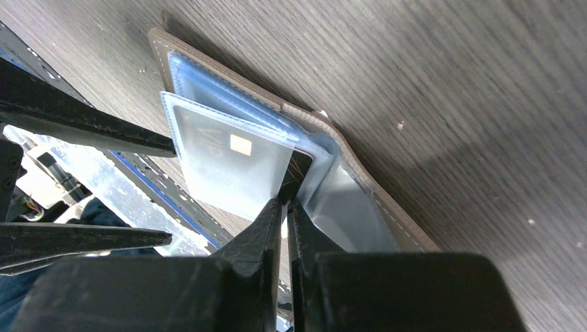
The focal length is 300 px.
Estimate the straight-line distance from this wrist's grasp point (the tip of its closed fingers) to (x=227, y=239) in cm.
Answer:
15.8

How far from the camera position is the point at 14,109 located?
9.9cm

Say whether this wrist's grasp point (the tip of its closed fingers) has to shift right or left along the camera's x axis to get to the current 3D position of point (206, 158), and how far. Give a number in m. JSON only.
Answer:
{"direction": "left", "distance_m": 0.034}

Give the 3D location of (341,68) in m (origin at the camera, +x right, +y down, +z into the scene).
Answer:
(0.014, -0.028, 0.083)

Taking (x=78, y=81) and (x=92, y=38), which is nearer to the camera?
(x=92, y=38)

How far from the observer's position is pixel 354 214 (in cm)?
11.2

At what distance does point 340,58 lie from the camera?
8.1cm

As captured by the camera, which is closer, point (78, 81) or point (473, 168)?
point (473, 168)

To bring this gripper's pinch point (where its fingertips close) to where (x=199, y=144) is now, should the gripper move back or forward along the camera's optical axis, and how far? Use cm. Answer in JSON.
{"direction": "back", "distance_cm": 2.5}

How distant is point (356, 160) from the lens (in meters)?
0.098

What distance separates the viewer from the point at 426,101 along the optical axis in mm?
75

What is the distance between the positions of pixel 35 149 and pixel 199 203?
618 millimetres

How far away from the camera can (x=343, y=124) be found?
97 mm

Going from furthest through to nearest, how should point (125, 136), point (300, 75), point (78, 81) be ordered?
1. point (78, 81)
2. point (125, 136)
3. point (300, 75)

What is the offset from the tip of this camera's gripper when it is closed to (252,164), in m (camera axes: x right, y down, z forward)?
(-0.012, -0.020, -0.026)

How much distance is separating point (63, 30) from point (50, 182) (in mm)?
849

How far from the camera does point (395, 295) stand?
0.032 m

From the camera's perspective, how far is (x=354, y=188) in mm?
104

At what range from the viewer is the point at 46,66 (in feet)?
0.799

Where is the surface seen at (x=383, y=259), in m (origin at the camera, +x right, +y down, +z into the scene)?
(0.011, 0.010, 0.035)

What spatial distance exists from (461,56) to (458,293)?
0.172ft

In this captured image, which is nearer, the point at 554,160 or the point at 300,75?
the point at 554,160

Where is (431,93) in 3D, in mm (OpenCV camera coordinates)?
(35, -19, 73)

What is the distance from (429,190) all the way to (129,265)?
0.289 ft

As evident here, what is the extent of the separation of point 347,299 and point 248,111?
8.3 cm

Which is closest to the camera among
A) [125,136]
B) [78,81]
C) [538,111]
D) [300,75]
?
[538,111]

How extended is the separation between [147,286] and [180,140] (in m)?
0.102
